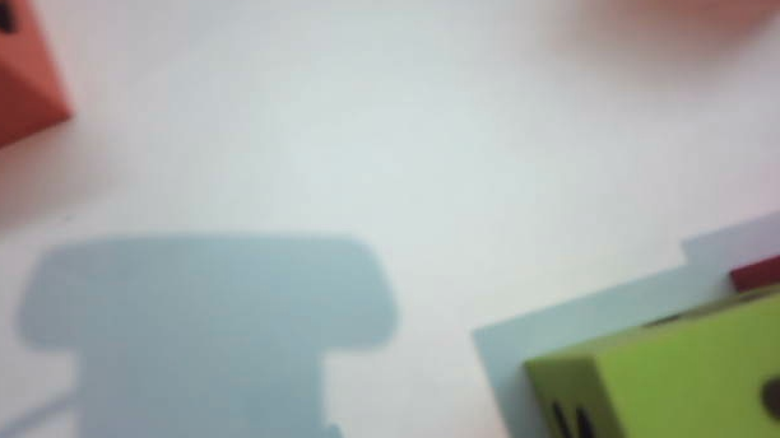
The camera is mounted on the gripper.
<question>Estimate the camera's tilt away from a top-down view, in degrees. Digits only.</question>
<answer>14</answer>
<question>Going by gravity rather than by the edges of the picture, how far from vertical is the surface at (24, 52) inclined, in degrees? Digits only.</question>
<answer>1</answer>
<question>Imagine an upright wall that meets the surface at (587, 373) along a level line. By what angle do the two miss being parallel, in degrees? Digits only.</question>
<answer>4</answer>
